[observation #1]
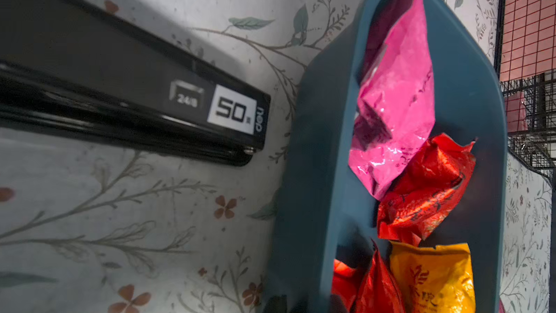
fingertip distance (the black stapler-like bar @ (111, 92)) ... 95 millimeters.
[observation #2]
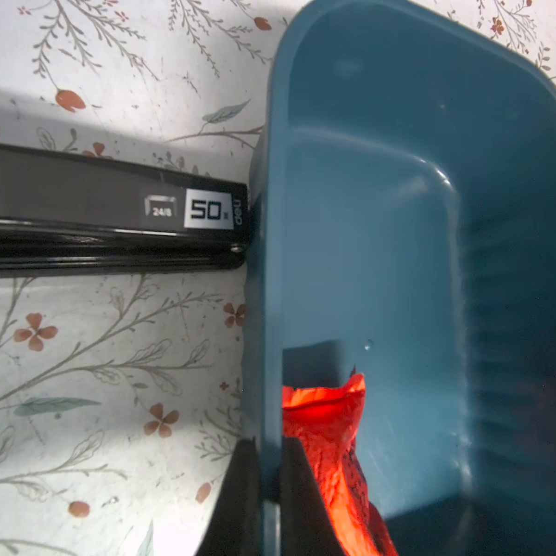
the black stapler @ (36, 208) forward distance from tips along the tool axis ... 29 millimeters.
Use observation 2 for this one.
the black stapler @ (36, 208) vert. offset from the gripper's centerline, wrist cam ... Up 64 millimeters.
